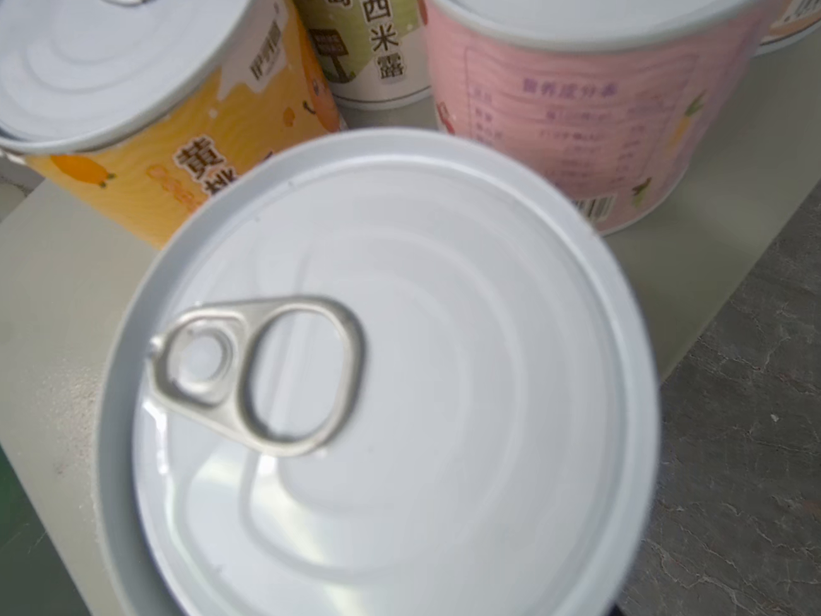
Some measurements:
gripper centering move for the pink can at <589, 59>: 30 mm to the right; 92 mm up
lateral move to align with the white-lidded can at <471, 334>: 10 mm to the right
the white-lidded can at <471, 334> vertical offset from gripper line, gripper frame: 57 mm up
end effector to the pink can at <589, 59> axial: 18 mm
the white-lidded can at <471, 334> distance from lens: 63 mm
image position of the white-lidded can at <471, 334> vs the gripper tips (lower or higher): higher
